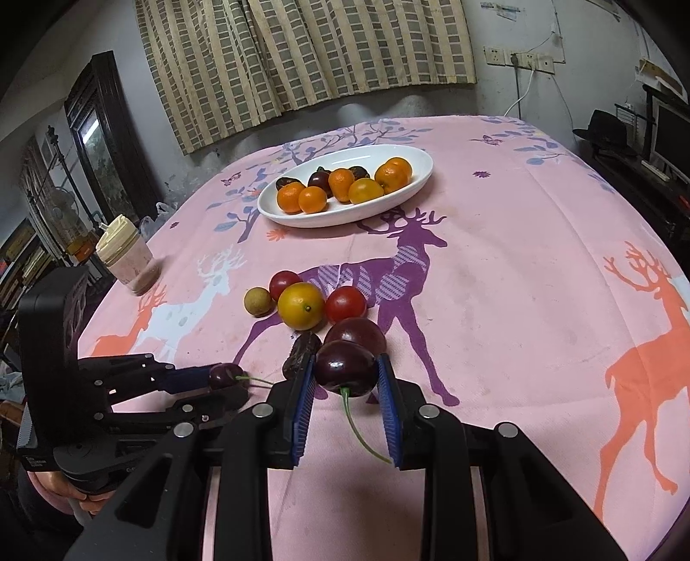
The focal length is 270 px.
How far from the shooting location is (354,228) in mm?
295

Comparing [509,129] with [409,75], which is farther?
[409,75]

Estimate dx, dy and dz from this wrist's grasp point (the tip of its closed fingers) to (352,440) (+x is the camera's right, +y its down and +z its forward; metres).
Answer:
(0.002, 0.050, 0.011)

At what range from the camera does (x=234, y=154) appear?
1.154m

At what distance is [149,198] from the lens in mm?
1223

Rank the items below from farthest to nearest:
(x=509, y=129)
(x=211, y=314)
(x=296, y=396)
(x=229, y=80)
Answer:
(x=229, y=80)
(x=509, y=129)
(x=211, y=314)
(x=296, y=396)

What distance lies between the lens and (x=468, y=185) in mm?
303

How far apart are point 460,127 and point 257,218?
507 mm

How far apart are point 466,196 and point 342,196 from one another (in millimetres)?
155

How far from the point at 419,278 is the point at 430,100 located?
1056mm

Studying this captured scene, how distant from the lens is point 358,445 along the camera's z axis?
0.137 meters

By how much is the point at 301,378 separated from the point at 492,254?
0.655 ft

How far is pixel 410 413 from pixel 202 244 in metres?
0.414

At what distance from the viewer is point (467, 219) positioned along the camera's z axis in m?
0.253

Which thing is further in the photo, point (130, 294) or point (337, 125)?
point (337, 125)

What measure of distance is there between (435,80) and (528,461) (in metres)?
1.061

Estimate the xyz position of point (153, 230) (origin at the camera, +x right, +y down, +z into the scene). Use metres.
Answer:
(-0.981, -0.321, 1.061)

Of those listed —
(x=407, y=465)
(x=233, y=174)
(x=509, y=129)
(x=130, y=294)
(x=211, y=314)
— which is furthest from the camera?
(x=233, y=174)

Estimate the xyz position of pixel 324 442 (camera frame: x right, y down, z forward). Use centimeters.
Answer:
(-1.4, 9.0, 14.3)

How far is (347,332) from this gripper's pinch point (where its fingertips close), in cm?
3.1

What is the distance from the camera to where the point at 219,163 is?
3.930ft

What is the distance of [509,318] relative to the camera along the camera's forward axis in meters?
0.166

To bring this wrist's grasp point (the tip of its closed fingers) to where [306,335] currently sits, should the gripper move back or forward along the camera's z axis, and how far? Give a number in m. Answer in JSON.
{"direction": "forward", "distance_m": 0.048}

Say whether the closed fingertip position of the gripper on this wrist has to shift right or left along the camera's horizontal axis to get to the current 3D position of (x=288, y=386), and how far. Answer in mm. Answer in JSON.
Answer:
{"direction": "left", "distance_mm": 22}

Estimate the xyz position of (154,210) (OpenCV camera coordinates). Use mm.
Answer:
(-1184, -510, 1259)

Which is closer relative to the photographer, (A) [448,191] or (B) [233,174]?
(A) [448,191]

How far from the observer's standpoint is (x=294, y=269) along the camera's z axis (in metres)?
0.269
